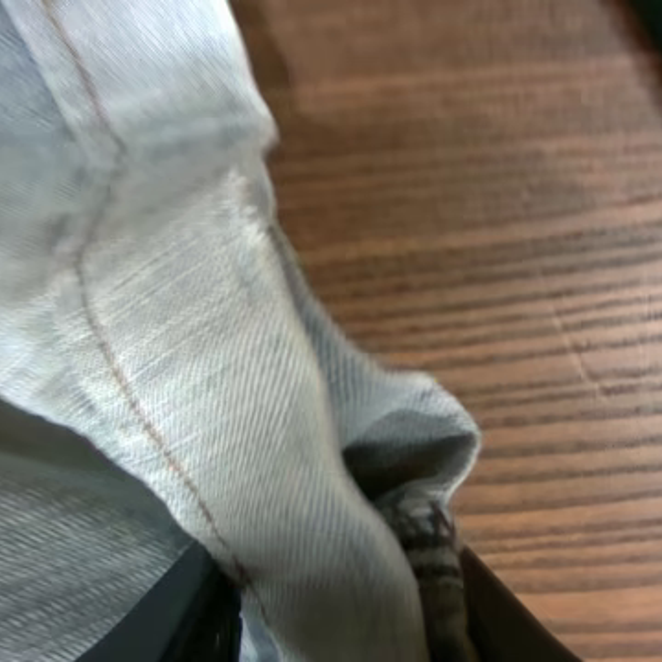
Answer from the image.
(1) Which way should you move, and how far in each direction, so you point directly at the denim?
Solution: 5.4 cm to the left and 5.9 cm up, then it's aligned.
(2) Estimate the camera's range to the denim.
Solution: Its depth is about 10.0 cm.
